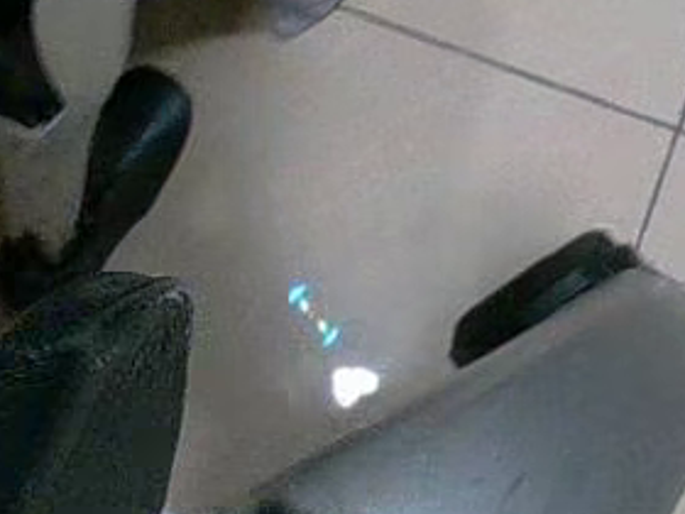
Input: Tell which is farther away: point x=240, y=343 or point x=160, y=365. Tell me briefly.
Output: It would be point x=240, y=343.
Input: How far does point x=551, y=138 lie from the point of view of this shot, in centimeters? Tell me briefly.
Output: It's 65.2cm away.
Input: I need to know: is point x=329, y=81 over 30cm from the camera? Return a boolean.
Output: True
Input: what depth is point x=20, y=485 at
I need it in centimeters. Tell me briefly.
Output: About 6.8cm from the camera.
Input: How much distance lies between point x=160, y=365 and point x=444, y=294, point to point, in centimeters? Tell me briefly.
Output: I'd say 55.9cm.
Input: Calculate the distance from point x=311, y=245 to point x=329, y=81. I need it in centimeters. Tell me briefly.
Output: Roughly 11.1cm.
Input: Tell me if point x=444, y=294 is nearer to the camera than 30cm. Return a boolean.
Output: False
Input: What distance separates point x=311, y=245 from the camera, in centimeters? Tell me briefly.
Output: About 66.3cm.
